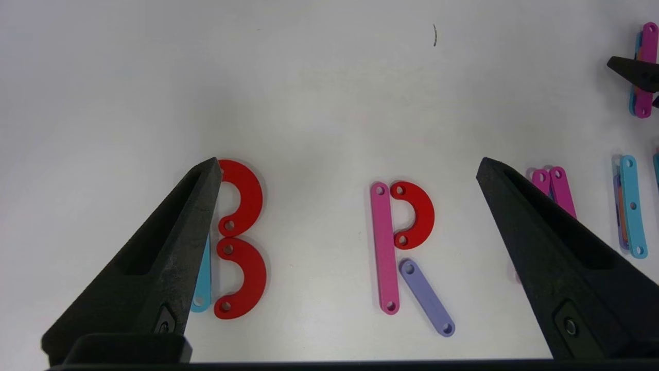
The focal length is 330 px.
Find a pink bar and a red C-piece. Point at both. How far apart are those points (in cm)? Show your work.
Pink bar: at (381, 206), depth ≈ 33.5 cm
Red C-piece: at (410, 237), depth ≈ 33.8 cm
Gap across the image ≈ 4.4 cm
Depth gap = 33.8 - 33.5 = 0.3 cm
Total distance = √(gap across the image² + depth gap²) = √(4.4² + 0.3²) = 4.4 cm
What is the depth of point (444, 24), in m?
0.384
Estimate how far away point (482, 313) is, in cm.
34.6
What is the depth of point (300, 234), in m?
0.324
